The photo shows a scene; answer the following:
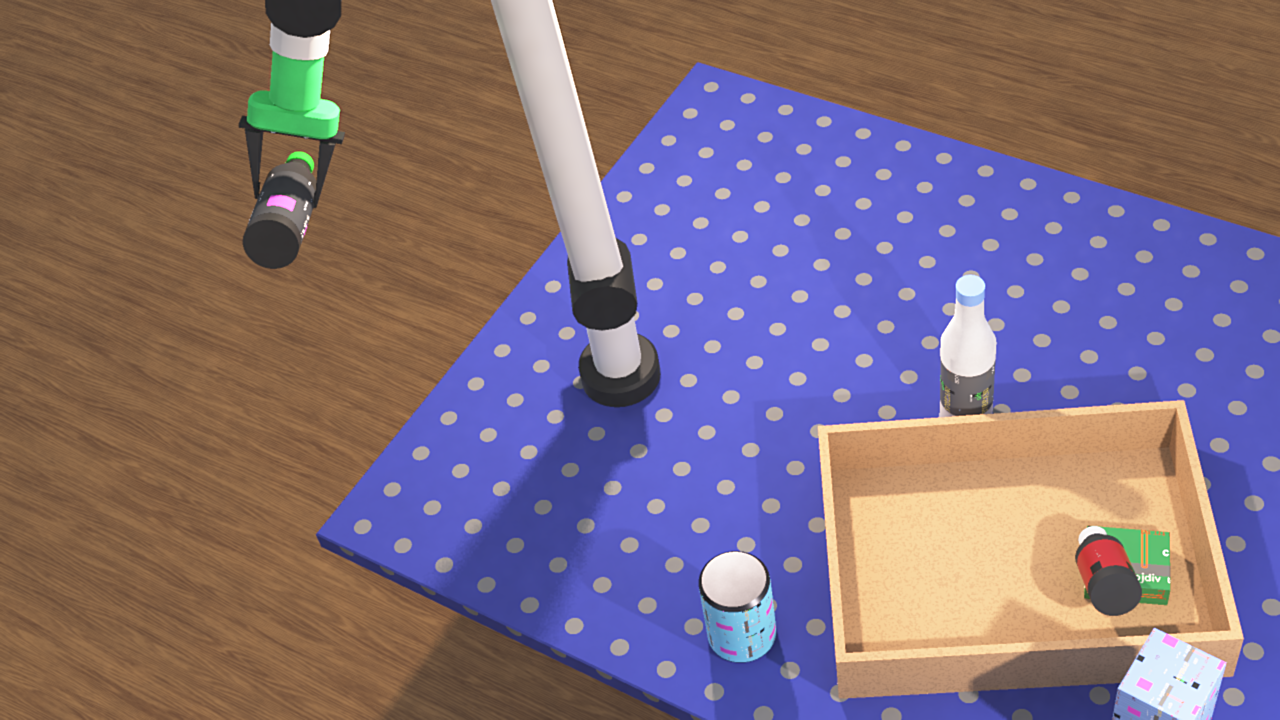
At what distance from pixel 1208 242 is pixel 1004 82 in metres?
1.294

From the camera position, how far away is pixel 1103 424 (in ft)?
6.338

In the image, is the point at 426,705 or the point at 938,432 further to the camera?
the point at 426,705

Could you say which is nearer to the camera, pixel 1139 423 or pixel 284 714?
pixel 1139 423

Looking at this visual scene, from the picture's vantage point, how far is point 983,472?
1.973 metres

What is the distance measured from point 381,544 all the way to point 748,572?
0.462m

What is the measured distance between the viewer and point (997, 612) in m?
1.856

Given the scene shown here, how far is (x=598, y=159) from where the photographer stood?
3.387m

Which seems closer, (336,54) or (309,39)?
(309,39)

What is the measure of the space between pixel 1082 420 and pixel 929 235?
0.387 meters

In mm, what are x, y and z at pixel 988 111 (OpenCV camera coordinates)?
(666, -475, 3340)

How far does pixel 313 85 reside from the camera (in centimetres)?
176.2

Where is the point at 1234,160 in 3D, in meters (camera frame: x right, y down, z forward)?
(1.082, -0.363, 3.181)

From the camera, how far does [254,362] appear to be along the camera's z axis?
3158 mm

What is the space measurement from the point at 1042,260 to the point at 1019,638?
54.3 cm

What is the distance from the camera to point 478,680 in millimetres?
2681

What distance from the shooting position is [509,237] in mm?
3281
